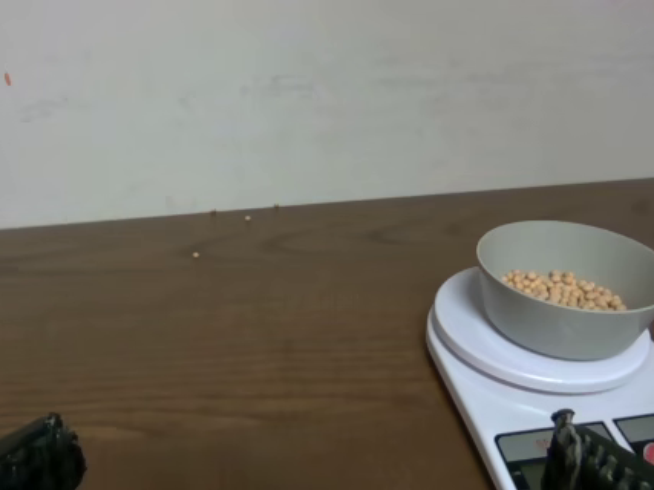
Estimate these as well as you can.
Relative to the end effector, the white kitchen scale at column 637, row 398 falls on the right.
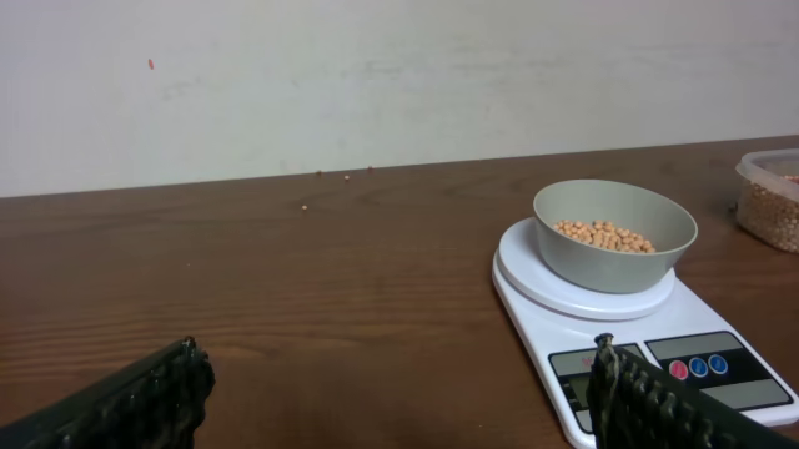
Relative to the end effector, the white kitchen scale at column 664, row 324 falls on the right.
